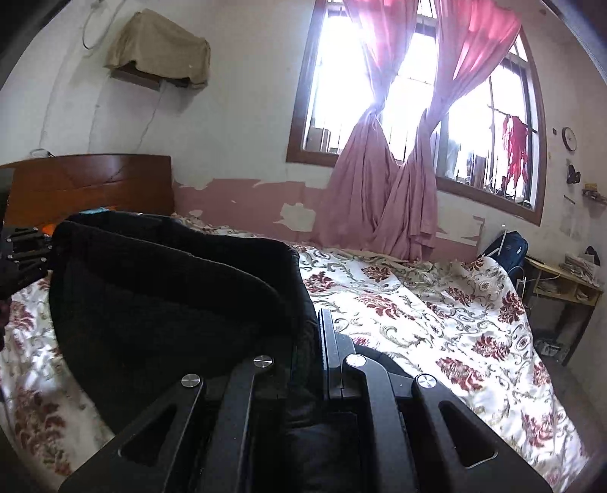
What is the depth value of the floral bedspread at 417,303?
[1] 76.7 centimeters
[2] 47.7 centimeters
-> [1]
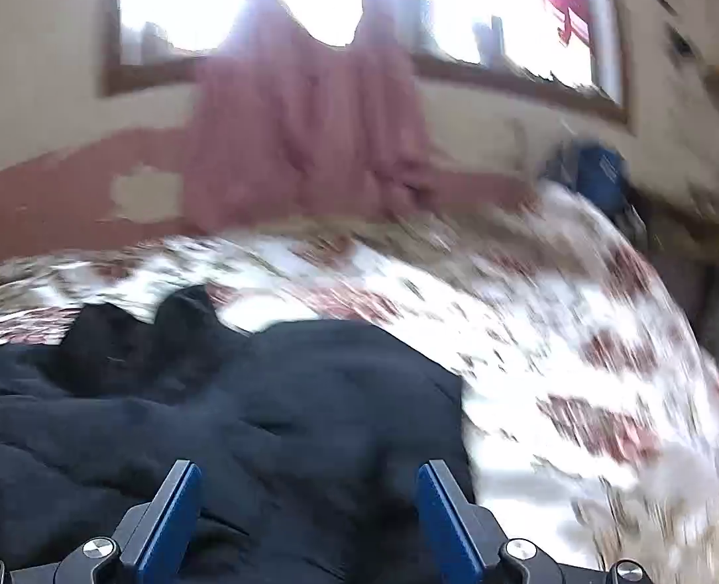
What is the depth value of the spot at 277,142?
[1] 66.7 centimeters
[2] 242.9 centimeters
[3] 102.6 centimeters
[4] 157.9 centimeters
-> [3]
